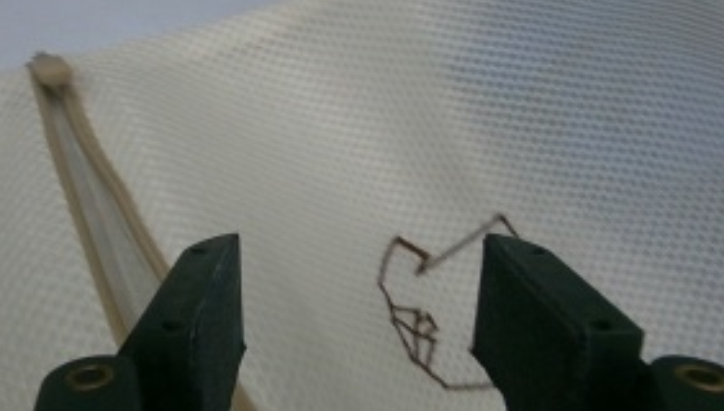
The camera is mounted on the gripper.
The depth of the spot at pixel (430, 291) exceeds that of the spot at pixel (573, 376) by 0.120 m.
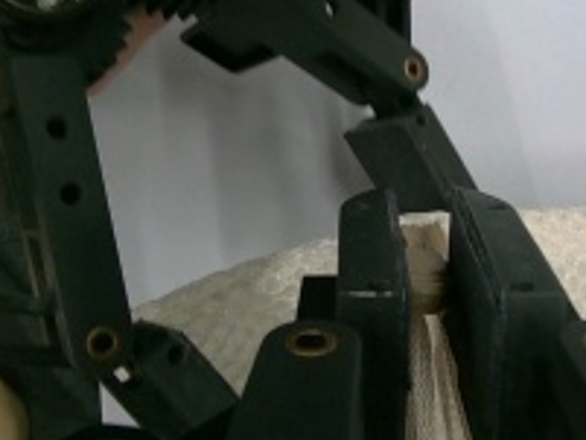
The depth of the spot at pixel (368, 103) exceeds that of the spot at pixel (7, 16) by 0.053 m.
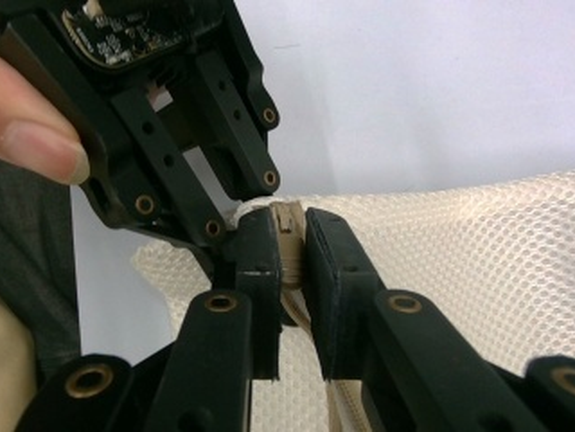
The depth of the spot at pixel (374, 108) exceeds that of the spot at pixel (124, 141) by 0.101 m.
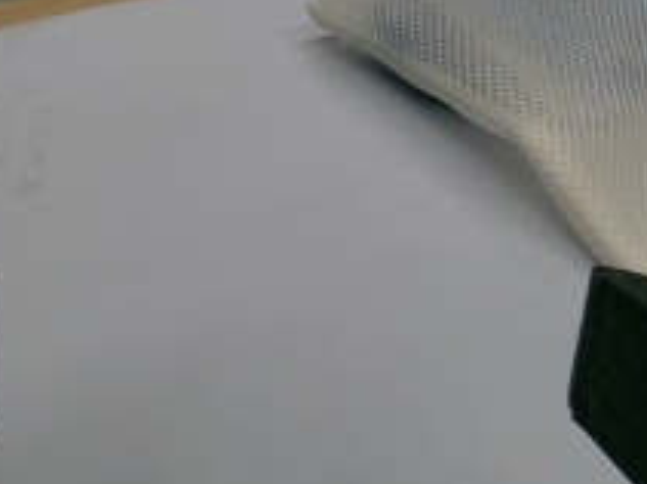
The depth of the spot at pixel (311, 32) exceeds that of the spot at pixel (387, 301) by 0.158 m.
